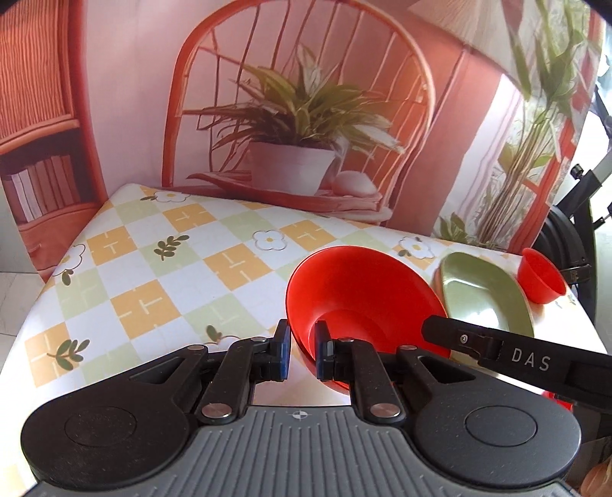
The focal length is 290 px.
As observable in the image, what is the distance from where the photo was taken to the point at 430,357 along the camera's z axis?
84mm

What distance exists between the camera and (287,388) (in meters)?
0.221

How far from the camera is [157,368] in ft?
0.254

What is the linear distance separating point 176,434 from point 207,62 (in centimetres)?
39.5

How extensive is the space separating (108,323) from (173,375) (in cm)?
20.7

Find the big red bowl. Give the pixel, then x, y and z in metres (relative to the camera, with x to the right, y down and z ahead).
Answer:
(363, 298), at (0.049, 0.031, 0.213)

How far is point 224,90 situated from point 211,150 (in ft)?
0.336

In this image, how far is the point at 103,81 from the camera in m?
0.269

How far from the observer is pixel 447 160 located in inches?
18.74

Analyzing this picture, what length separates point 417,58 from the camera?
324 millimetres

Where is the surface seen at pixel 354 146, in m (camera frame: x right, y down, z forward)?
(0.091, -0.185, 0.443)

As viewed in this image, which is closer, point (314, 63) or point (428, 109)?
point (314, 63)

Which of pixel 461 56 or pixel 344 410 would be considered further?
pixel 461 56

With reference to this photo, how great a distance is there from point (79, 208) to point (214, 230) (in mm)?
309

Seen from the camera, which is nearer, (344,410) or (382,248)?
(344,410)

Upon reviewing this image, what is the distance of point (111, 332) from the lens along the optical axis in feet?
0.706

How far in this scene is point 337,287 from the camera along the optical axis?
210 mm

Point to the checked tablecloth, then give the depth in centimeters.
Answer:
[160,275], 27.8 centimeters

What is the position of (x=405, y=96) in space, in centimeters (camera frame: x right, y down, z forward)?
(16.6, -25.4, 37.7)
